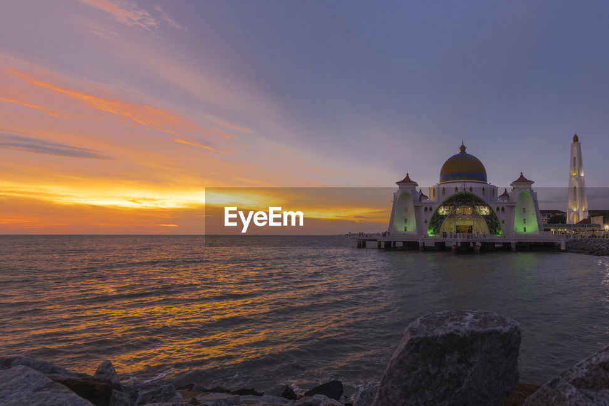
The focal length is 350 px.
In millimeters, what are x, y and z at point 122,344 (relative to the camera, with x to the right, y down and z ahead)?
(-6960, 5518, 13769)

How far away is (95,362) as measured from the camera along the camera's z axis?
473 inches

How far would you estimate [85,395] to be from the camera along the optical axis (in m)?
5.15

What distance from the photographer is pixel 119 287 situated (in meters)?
28.8

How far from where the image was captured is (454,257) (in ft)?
168

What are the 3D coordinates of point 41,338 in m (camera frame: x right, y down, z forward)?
(-10.71, 5.63, 14.84)

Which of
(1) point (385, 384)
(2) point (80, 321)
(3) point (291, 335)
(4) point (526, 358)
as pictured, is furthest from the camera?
(2) point (80, 321)

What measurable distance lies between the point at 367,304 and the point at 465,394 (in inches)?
664

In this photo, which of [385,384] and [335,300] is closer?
[385,384]

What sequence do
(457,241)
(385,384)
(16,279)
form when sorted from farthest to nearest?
(457,241) > (16,279) > (385,384)

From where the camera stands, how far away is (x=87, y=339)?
1464cm

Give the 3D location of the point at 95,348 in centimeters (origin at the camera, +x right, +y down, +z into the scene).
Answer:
(-774, 551, 1338)

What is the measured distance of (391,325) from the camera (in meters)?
14.7

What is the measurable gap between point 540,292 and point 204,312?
20.1 m

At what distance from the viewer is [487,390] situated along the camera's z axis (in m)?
3.02

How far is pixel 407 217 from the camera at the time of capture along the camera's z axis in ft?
254

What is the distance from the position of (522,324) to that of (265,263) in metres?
39.6

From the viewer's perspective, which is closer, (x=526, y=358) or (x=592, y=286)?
(x=526, y=358)

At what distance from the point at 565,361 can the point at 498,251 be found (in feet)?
207

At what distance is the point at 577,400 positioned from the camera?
264 centimetres

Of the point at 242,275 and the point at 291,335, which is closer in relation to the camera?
the point at 291,335

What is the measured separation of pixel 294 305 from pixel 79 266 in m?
39.4

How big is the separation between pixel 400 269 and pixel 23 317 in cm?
2992
